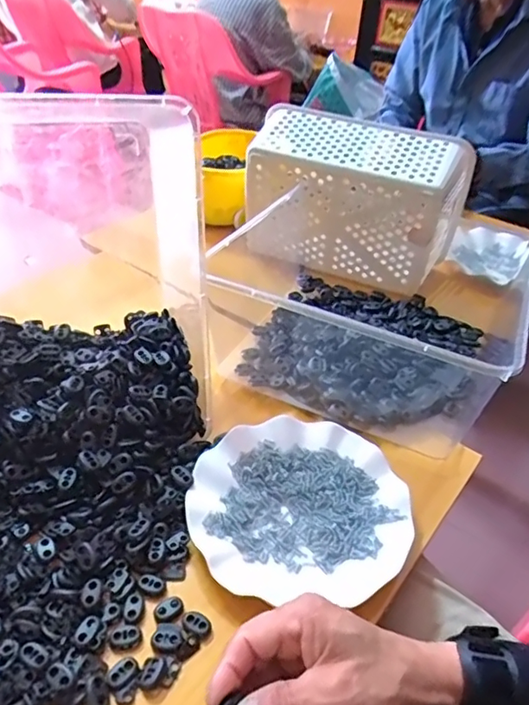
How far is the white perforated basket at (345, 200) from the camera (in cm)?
76.1
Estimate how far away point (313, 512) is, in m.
0.450
